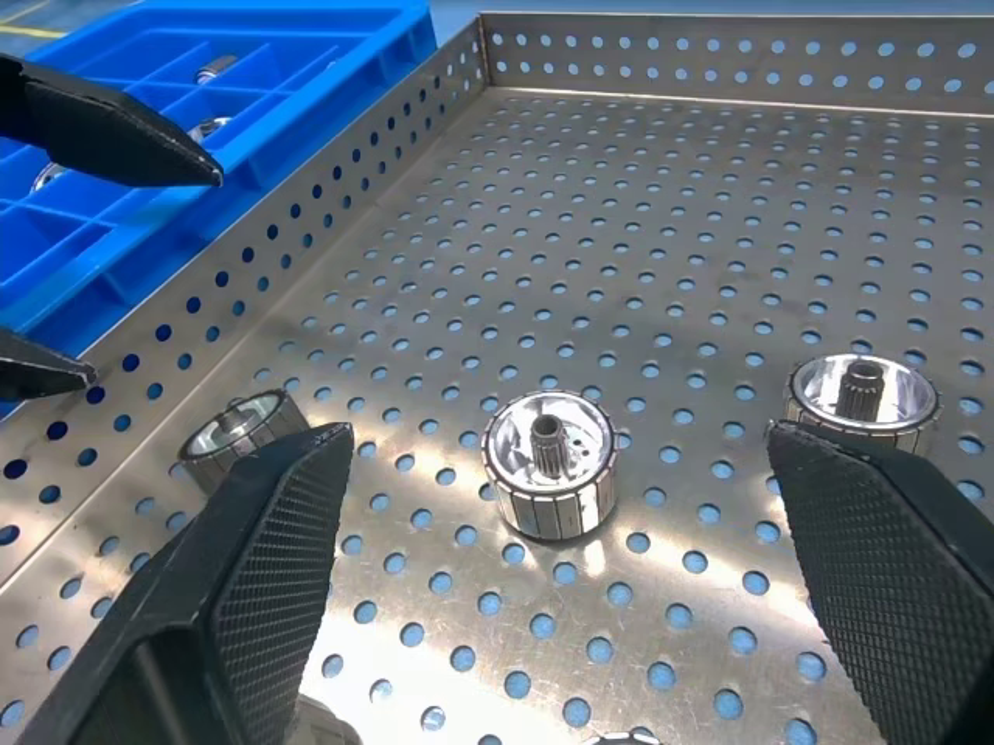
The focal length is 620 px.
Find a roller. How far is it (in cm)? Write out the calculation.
Location: (549, 461)
Edges: (545, 393), (556, 539)
Apparent size = sqrt((556 - 545)^2 + (539 - 393)^2) = 146 px
Physical size: about 4.4 cm
Depth = focal length * physical size / apparent size = 620 * 4.4 / 146 = 18.7 cm
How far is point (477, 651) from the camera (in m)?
0.17
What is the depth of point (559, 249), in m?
0.28
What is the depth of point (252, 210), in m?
0.26
